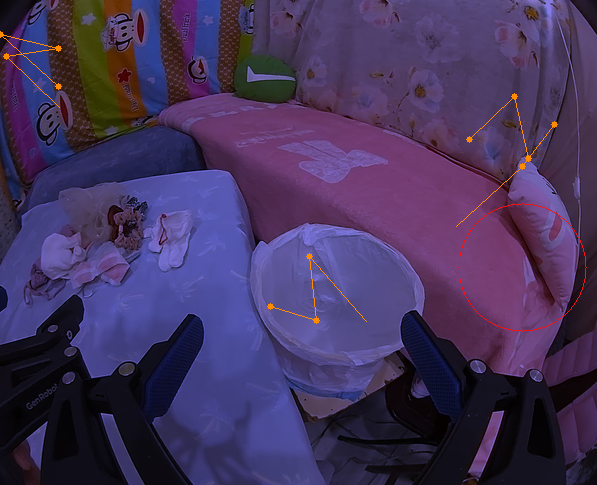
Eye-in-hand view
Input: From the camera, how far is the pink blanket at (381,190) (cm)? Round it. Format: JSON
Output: {"answer_cm": 50}
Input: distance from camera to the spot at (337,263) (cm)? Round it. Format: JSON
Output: {"answer_cm": 45}
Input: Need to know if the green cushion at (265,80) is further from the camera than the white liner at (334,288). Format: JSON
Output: {"answer": true}
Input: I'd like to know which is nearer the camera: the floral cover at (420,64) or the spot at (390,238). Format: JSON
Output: {"answer": "spot at (390,238)"}
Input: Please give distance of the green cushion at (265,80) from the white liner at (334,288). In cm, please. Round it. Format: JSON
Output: {"answer_cm": 116}
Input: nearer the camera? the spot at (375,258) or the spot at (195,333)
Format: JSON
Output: {"answer": "spot at (195,333)"}
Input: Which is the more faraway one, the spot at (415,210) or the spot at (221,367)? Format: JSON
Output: {"answer": "spot at (415,210)"}
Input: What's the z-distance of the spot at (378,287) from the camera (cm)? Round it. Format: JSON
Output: {"answer_cm": 43}
